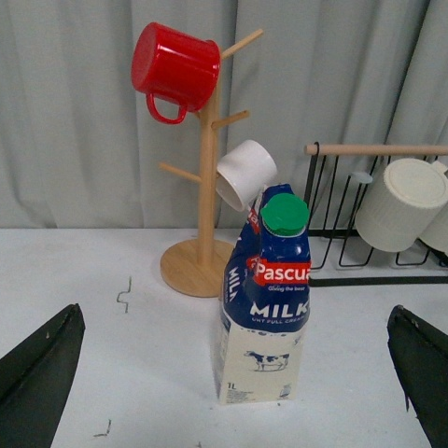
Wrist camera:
<question>In Hebrew reading order, which of the cup at <247, 168> or the red mug at <175, 67> would be read first?</question>
<answer>The cup.</answer>
<question>Suppose the frame gets spun around a half turn. Would the red mug at <175, 67> then be to the right or left of the cup at <247, 168>?</question>
<answer>Right.</answer>
<question>For a loop over y counting up from 0 in top-left-origin pixel coordinates, which is reached first, the red mug at <175, 67> or the cup at <247, 168>?</question>
<answer>The red mug.</answer>
